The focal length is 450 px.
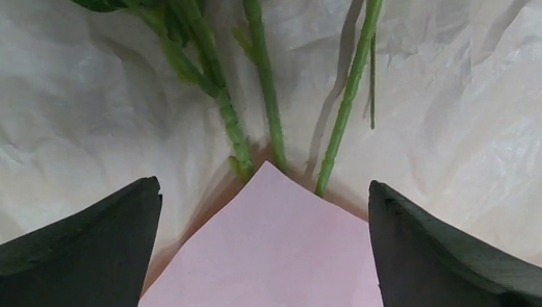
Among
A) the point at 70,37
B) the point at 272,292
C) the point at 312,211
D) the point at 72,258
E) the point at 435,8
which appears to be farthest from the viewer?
the point at 272,292

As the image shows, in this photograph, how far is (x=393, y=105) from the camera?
19.9 cm

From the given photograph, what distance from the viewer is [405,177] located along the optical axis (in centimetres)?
22.6

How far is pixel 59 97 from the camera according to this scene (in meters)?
0.158

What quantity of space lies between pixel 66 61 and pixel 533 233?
260 millimetres

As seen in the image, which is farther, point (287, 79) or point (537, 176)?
point (537, 176)

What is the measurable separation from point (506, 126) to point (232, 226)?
0.140 metres

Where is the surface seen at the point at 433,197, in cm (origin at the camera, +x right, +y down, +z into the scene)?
(8.6, 2.3, 23.7)

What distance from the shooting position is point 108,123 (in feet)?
0.549

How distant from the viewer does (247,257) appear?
22.3 cm

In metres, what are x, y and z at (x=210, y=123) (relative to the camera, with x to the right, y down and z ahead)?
(-0.024, -0.012, 0.180)

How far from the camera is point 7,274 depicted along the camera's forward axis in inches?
2.90

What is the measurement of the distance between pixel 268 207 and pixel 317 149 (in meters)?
0.036

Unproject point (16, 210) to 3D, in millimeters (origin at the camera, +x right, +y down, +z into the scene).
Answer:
(-96, 22, 171)

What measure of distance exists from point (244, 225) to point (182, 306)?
0.185 ft

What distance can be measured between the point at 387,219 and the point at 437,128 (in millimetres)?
104

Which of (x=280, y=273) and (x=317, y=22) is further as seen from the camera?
(x=280, y=273)

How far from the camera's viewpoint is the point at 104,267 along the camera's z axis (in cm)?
10.6

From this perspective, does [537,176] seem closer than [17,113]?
No

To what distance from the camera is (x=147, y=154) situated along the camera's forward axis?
7.02 inches

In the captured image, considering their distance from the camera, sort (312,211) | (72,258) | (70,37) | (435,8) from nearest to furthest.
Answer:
1. (72,258)
2. (70,37)
3. (435,8)
4. (312,211)

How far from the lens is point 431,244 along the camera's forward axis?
0.091 metres

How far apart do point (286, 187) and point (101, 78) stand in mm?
93
